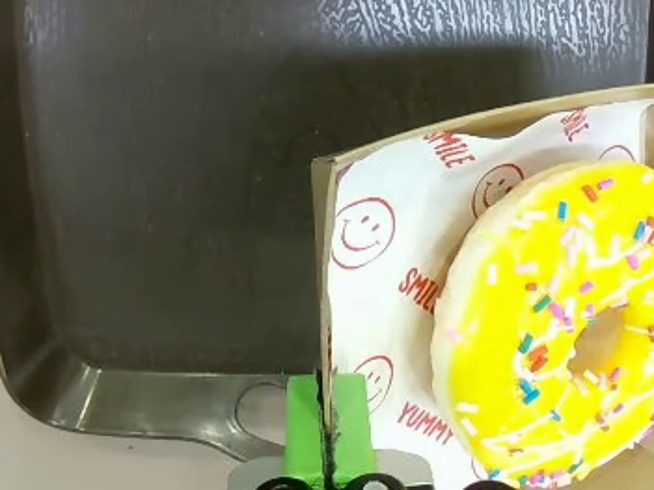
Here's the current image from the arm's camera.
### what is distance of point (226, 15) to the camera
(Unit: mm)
The camera is 237 mm from point (226, 15).

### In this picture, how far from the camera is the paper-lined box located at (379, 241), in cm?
Maybe 14.9 cm.

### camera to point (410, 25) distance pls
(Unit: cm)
Around 23.8 cm.

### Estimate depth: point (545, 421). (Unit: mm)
About 168 mm from the camera.

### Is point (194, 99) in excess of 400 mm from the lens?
no

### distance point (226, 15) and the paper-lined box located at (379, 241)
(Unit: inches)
Estimated: 5.2 in.

